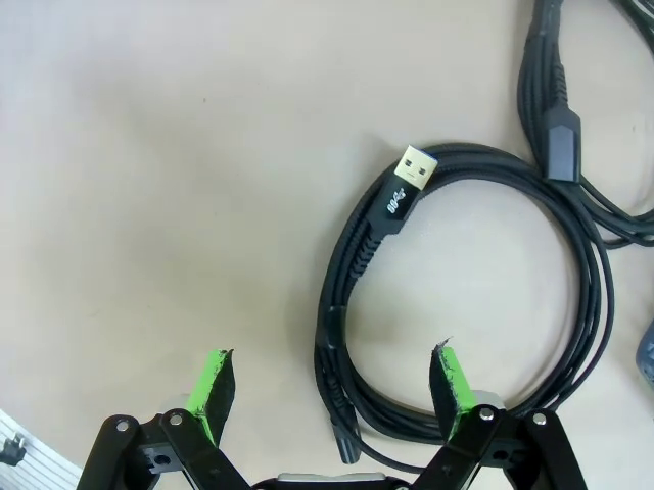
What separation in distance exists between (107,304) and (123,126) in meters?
0.09

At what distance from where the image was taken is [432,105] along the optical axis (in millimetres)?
152

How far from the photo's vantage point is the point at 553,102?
13.3 centimetres

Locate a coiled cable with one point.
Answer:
(342, 277)

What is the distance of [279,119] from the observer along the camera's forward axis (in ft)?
0.49

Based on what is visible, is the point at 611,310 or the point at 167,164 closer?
the point at 167,164

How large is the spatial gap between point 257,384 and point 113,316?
0.269 feet

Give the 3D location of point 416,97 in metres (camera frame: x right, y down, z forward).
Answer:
(0.039, -0.069, 0.151)

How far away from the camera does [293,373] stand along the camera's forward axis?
0.18 metres

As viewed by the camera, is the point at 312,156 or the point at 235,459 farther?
the point at 235,459

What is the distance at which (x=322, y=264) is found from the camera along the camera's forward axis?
16.6 centimetres

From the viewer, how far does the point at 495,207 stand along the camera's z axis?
0.17 m

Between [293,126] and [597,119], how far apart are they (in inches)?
6.52

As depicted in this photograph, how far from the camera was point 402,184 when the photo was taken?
136 mm

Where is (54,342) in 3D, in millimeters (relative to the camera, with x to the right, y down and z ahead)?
(-157, 51, 167)

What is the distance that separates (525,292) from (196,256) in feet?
0.55

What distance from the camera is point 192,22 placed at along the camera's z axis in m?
0.14

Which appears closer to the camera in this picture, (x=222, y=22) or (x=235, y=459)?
(x=222, y=22)
